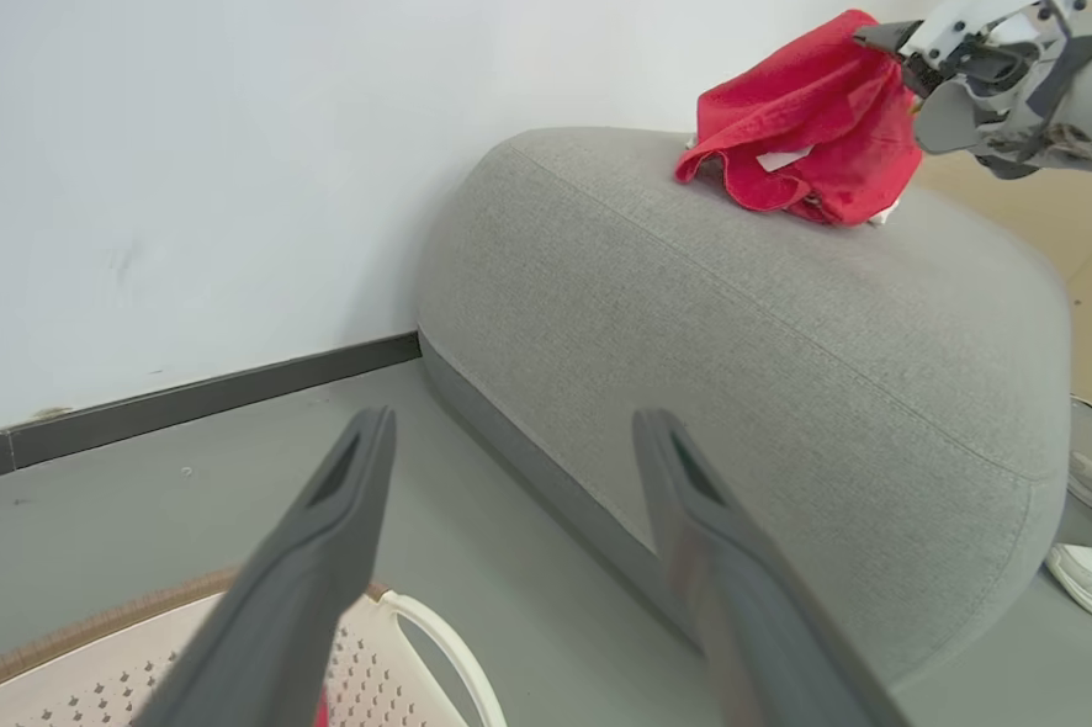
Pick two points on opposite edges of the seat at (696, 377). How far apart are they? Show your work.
Actual size ≈ 53.3 cm
Endpoints: (419, 297), (1065, 484)
Size in the image = sqrt((1065 - 419)^2 + (484 - 297)^2) = 673 px
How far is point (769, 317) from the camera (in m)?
0.409
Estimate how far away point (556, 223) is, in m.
0.494
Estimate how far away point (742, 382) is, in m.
0.415
